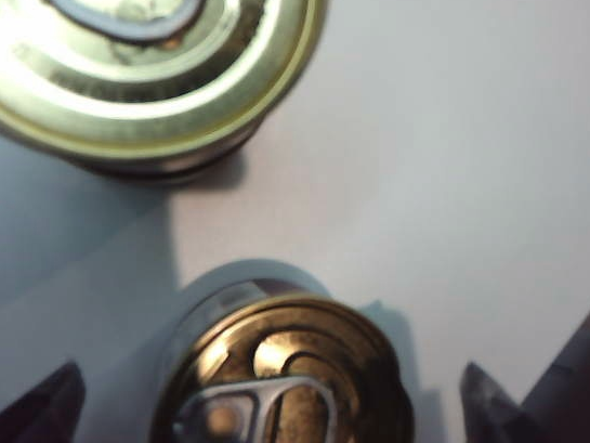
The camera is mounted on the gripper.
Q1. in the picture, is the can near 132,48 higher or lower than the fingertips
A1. higher

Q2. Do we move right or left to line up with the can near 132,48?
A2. left

